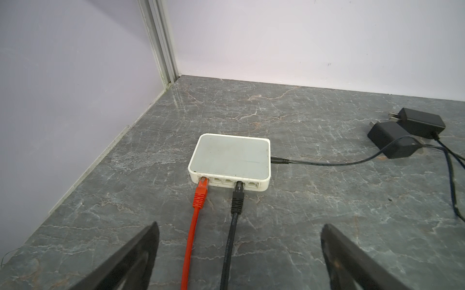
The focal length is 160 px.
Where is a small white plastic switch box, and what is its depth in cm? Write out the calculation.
Pixel: (230, 159)
Edges: (191, 158), (270, 165)
Size in the image = √((270 − 191)² + (165 − 158)²) = 79 px
True size ≈ 10.3 cm
Depth = focal length × true size / size in the image = 160 × 10.3 / 79 = 20.9 cm
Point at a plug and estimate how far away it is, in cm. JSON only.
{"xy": [423, 124], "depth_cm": 25.7}
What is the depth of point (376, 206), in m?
0.19
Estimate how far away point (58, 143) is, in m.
0.23
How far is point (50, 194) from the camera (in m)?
0.23
